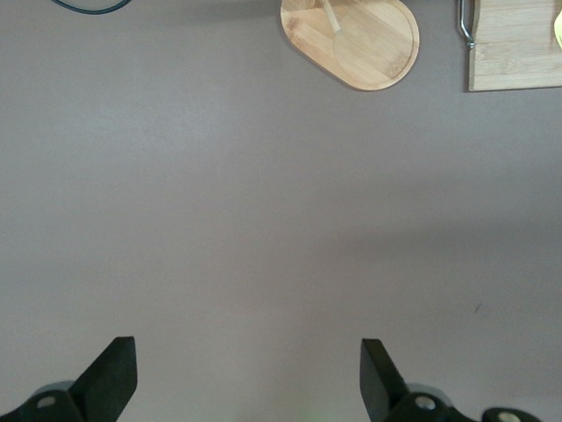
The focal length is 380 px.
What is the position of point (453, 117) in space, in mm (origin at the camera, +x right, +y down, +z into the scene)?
(269, -146, 601)

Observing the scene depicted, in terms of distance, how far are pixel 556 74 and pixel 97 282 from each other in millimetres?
801

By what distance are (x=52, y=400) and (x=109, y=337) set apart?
25.16 inches

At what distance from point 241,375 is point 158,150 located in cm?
42.0

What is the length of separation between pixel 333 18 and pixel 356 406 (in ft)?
2.10

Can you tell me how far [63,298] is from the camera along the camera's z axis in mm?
657

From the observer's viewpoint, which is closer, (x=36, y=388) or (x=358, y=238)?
(x=358, y=238)

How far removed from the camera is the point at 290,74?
1.942 feet

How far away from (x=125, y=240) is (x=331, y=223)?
347mm

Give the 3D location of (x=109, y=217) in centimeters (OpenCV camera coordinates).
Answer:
(-28.8, 1.2, 63.2)

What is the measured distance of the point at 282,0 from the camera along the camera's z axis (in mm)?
565

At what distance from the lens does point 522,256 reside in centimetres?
63.7

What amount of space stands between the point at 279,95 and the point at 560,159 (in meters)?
0.46

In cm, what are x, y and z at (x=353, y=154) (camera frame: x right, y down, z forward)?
(11.6, -8.9, 61.2)

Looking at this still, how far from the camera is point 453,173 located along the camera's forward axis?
61.6 cm

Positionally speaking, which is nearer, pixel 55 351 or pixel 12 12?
pixel 12 12

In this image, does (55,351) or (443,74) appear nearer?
(443,74)

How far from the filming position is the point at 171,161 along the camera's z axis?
0.62m

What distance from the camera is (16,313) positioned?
26.10 inches

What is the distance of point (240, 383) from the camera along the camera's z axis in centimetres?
68.2

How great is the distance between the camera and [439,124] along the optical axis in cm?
60.3
